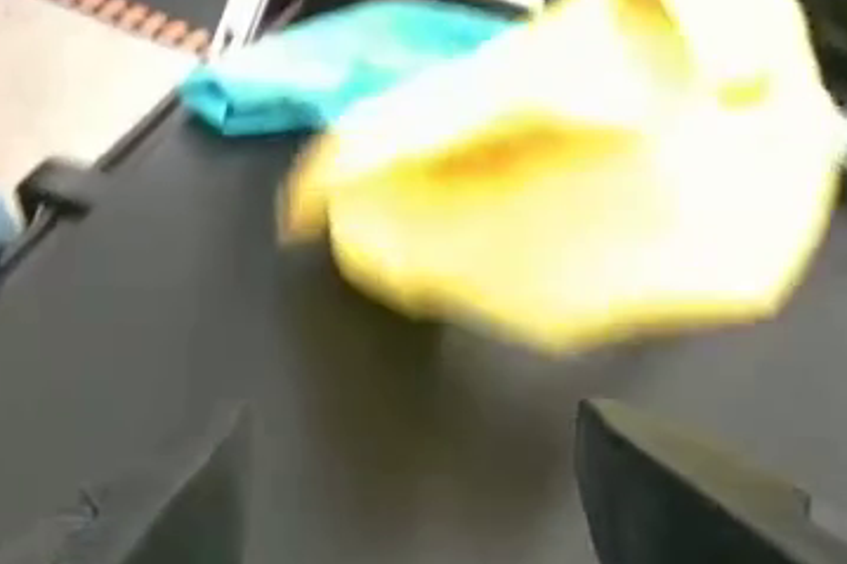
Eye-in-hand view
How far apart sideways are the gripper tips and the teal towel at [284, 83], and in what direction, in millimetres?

That's 46 millimetres to the left.

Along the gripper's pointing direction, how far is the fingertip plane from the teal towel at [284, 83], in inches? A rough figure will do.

14 inches forward.

